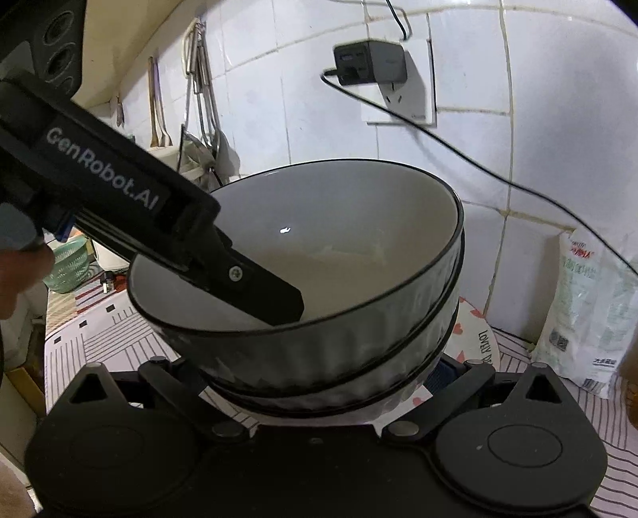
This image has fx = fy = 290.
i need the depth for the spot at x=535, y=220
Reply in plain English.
From where the picture was taken, the spot at x=535, y=220 is about 8.4 inches away.

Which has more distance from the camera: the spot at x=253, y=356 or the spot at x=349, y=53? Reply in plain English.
Comparing how far the spot at x=349, y=53 and the spot at x=253, y=356 are from the camera, the farther is the spot at x=349, y=53.

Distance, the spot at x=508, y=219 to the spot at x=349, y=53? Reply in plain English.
Going straight from the spot at x=508, y=219 to the spot at x=349, y=53 covers 8.1 inches.

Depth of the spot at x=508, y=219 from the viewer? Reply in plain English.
Looking through the camera, the spot at x=508, y=219 is about 9.2 inches away.

